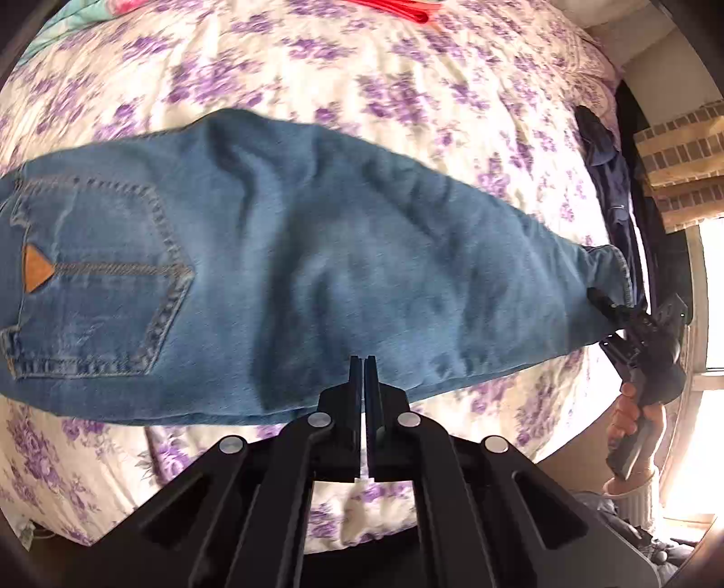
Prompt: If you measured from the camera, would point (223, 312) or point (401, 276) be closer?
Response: Point (223, 312)

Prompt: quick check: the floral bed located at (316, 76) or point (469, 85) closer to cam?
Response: The floral bed located at (316, 76)

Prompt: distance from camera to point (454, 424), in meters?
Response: Around 0.180 meters

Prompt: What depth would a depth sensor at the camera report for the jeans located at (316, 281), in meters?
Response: Around 0.148 meters

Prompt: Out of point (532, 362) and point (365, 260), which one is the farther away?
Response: Point (532, 362)

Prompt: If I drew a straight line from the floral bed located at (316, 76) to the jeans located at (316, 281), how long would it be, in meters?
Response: Around 0.168 meters

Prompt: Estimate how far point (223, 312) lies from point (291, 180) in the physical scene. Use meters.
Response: Around 0.083 meters

